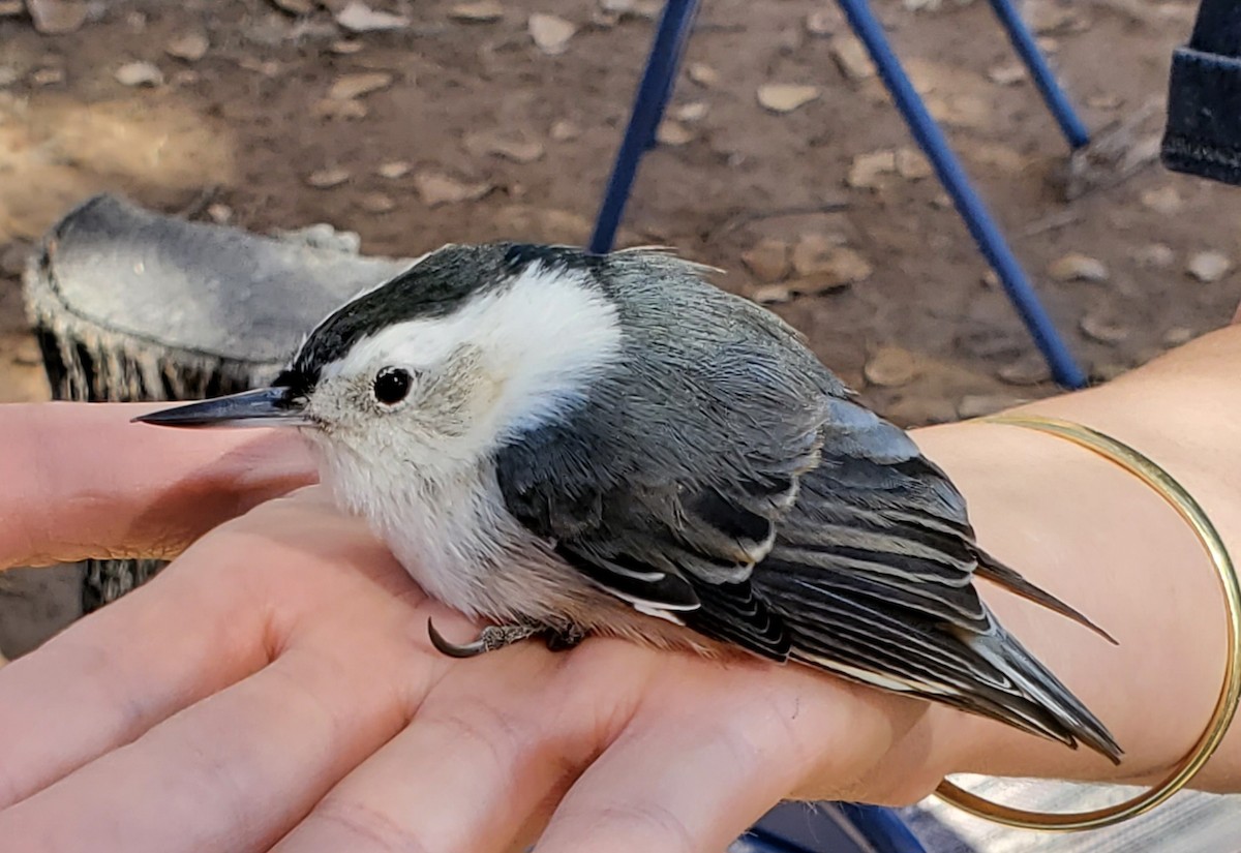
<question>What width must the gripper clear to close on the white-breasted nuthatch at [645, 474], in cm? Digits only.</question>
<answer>4.4</answer>
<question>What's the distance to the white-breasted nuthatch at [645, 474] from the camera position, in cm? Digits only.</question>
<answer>22.9</answer>
